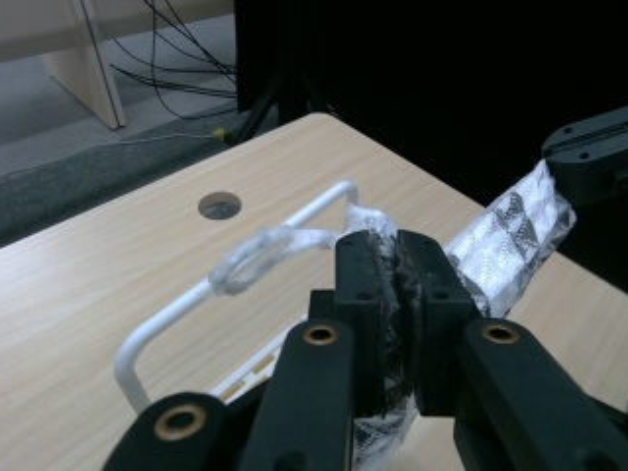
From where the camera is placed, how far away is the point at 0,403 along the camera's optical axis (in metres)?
0.341

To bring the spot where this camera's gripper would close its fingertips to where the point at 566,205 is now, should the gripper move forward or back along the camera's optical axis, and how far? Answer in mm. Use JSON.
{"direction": "forward", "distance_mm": 38}

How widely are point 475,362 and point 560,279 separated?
46.2 centimetres

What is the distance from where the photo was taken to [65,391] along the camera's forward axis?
0.349 metres

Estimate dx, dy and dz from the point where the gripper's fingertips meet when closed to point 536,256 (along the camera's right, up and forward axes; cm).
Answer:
(5.6, 0.1, 2.5)

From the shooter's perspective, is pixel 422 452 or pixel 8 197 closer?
pixel 422 452

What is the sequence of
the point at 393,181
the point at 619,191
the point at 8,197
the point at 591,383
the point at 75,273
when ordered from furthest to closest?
the point at 8,197, the point at 393,181, the point at 75,273, the point at 591,383, the point at 619,191

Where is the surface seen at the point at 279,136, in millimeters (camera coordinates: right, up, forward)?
(-47, 141, 613)

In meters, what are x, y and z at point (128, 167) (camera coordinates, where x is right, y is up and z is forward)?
(-0.635, 0.233, 1.524)

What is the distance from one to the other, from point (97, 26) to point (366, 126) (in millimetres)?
933

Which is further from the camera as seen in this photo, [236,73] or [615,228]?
[236,73]

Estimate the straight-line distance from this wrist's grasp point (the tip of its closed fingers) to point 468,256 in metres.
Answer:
0.038

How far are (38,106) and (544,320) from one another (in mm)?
1957

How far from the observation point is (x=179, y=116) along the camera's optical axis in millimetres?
1764

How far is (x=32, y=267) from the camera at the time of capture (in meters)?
0.432

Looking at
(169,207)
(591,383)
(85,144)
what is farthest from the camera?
(85,144)

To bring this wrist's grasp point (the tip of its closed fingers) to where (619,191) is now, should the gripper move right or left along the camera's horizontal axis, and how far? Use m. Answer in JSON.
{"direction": "right", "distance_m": 0.090}

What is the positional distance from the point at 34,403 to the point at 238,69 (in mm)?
1321

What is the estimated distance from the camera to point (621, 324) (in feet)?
1.363

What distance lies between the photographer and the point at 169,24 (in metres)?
1.586

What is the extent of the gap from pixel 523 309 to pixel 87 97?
1.782m

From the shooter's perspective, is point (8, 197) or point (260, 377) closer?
point (260, 377)

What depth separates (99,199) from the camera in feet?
4.627

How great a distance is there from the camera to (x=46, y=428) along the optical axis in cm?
33.0

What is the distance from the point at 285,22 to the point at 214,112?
0.599 m

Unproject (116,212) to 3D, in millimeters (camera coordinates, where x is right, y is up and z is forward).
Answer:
(-217, 25, 489)

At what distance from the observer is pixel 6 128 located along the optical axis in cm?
163.4
